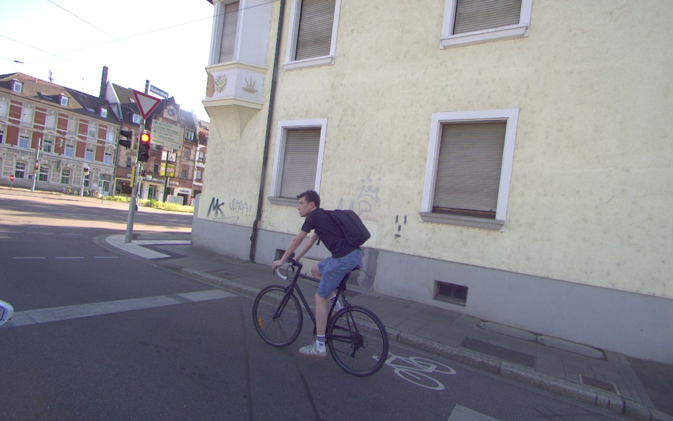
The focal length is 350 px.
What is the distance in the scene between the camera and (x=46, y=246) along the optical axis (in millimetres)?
8185

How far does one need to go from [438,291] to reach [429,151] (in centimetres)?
263

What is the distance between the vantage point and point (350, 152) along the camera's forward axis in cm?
771

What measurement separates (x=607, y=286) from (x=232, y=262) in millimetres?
7665

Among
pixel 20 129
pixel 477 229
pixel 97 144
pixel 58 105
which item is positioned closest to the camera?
pixel 477 229

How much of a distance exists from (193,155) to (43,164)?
23.2 meters

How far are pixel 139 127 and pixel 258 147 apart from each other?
189 feet

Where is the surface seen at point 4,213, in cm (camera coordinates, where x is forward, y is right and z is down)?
(1325, -1280, -24)

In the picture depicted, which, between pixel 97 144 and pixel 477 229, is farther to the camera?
pixel 97 144

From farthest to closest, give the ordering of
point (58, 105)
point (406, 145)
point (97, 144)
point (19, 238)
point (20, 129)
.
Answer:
point (97, 144) > point (58, 105) > point (20, 129) > point (19, 238) > point (406, 145)

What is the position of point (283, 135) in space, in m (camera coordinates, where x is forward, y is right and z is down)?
(8.86, -1.39, -2.09)

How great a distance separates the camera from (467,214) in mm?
6562

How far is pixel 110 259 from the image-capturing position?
7770mm

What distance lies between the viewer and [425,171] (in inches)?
269

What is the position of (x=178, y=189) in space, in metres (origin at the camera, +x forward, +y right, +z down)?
(63.86, -29.42, -5.41)

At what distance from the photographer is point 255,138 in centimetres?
932

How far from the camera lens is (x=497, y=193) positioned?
628 cm

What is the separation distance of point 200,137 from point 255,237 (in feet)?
216

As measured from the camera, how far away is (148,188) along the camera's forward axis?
58.7 m

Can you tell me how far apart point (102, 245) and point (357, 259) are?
8.97 metres

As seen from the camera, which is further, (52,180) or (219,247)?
(52,180)

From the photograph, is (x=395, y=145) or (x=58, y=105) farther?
(x=58, y=105)

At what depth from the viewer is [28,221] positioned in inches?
473
